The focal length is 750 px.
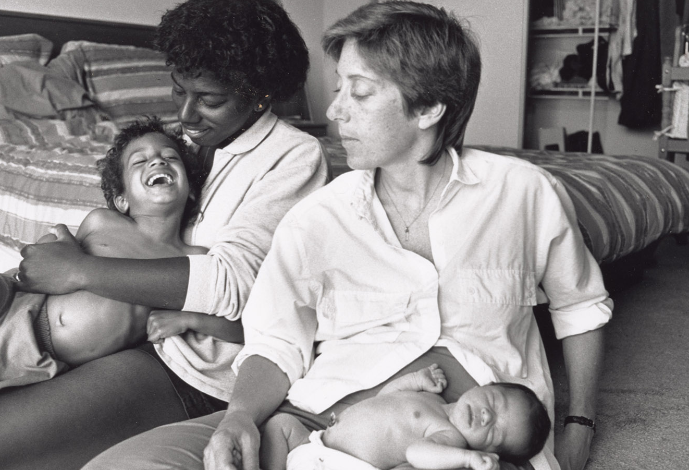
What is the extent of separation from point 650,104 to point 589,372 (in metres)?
4.36

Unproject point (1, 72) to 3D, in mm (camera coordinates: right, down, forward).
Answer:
(-1340, -633, 2896)

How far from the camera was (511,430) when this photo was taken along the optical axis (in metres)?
1.08

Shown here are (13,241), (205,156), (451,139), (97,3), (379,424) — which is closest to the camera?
(379,424)

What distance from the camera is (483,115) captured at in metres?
5.54

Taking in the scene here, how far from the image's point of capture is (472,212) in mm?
1261

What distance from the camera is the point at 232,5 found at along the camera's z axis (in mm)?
1541

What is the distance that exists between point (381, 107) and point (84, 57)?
2490 millimetres

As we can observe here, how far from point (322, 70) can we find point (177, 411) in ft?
13.4

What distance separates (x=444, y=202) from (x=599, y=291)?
1.16ft

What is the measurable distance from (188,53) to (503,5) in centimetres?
430

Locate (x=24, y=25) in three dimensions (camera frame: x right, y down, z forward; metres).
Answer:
(-1.43, -0.93, 3.32)

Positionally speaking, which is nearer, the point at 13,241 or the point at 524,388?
the point at 524,388

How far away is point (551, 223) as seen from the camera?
51.1 inches

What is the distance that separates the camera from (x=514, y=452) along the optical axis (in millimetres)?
1082

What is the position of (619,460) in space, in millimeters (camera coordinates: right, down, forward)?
(582, 476, 1582)

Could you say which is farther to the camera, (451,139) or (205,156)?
(205,156)

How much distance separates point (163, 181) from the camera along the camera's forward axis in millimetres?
1505

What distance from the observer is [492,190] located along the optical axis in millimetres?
1273

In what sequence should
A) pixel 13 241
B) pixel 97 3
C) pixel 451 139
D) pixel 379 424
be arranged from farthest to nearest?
pixel 97 3 > pixel 13 241 > pixel 451 139 > pixel 379 424

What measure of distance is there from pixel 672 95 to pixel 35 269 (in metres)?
3.67

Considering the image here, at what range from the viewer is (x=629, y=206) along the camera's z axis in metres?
2.58

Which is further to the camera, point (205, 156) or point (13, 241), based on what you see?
point (13, 241)
